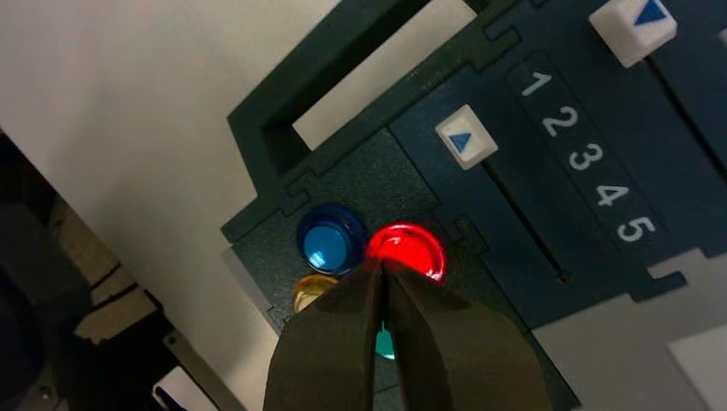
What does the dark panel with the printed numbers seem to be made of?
It seems to be made of plastic.
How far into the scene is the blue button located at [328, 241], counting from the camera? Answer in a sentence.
It's roughly 0.153 m from the lens.
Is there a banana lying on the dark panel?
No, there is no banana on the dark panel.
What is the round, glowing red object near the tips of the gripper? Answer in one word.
Button
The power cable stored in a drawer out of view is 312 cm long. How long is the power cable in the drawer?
The power cable in the drawer is 312 cm long.
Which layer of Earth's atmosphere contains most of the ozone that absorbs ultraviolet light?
The stratosphere
